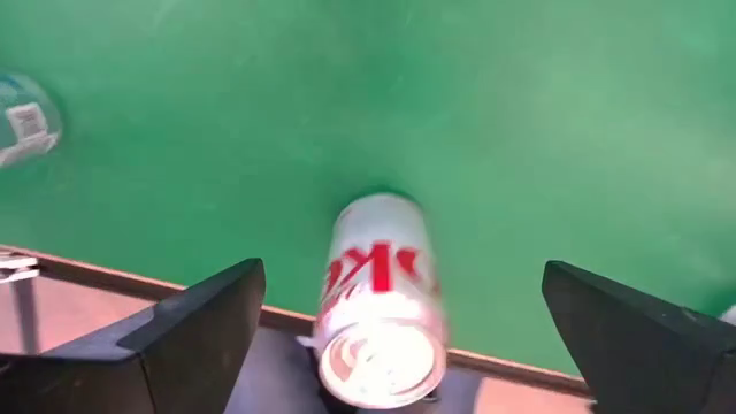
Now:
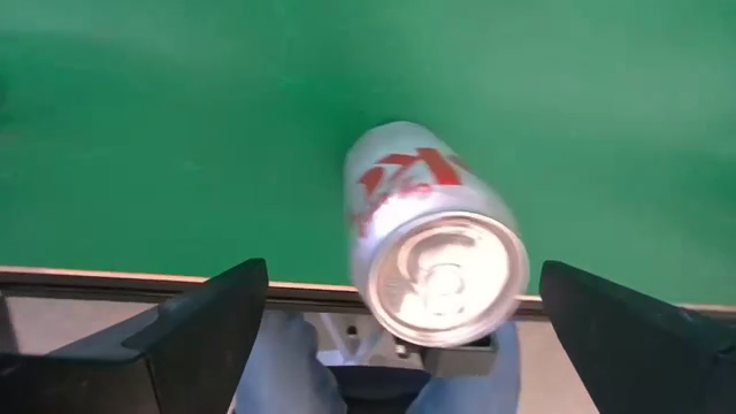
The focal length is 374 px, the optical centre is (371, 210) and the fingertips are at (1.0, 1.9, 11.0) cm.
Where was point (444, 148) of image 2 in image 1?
[407, 237]
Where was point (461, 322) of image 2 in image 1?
[391, 394]
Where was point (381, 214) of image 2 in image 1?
[334, 311]
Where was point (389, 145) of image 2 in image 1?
[357, 234]
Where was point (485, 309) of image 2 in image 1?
[410, 388]
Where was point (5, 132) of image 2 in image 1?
[65, 155]
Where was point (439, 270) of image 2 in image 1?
[379, 356]
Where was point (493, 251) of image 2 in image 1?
[423, 347]
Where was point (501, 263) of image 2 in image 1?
[429, 356]
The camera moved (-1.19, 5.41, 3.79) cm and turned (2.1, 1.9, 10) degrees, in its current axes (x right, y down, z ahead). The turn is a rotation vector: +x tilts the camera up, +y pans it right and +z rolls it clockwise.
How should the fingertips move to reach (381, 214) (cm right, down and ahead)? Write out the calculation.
In image 1: (334, 311)
Lens distortion: small
Without the rotation = (334, 311) rotated by (-2.1, -1.9, -10) degrees = (341, 332)
Parallax in y = 332 − 214 = 118 px
Pixels from centre = 332 − 210 = 122 px
Depth = (focal length × move down − pixels from centre × move ahead) / parallax = (374 × 5.41 − 122 × 3.79) / 118 = (2023.34 − 462.38) / 118 = 1560.96 / 118 = 13.2 cm
Right of the camera = (x − centre x) × depth / focal length = (381 − 371) × 13.2 / 374 = 0.4 cm
Down from the camera = (y − centre y) × depth / focal length = (214 − 210) × 13.2 / 374 = 0.1 cm
Offset = (right, down, depth) − fingertips = (0.4, 0.1, 13.2) − (1.0, 1.9, 11.0) = (-0.6, -1.8, 2.2) cm
Between the fingers? no
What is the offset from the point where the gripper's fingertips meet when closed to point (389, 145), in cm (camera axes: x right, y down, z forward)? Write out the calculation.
In image 1: (357, 234)
Lens distortion: small
Without the rotation = (357, 234) rotated by (-2.1, -1.9, -10) degrees = (350, 251)
Parallax in y = 251 − 145 = 106 px
Pixels from centre = 251 − 210 = 41 px
Depth = (focal length × move down − pixels from centre × move ahead) / parallax = (374 × 5.41 − 41 × 3.79) / 106 = (2023.34 − 155.39) / 106 = 1867.95 / 106 = 17.6 cm
Right of the camera = (x − centre x) × depth / focal length = (389 − 371) × 17.6 / 374 = 0.8 cm
Down from the camera = (y − centre y) × depth / focal length = (145 − 210) × 17.6 / 374 = -3.1 cm
Offset = (right, down, depth) − fingertips = (0.8, -3.1, 17.6) − (1.0, 1.9, 11.0) = (-0.2, -5.0, 6.6) cm
Between the fingers? no
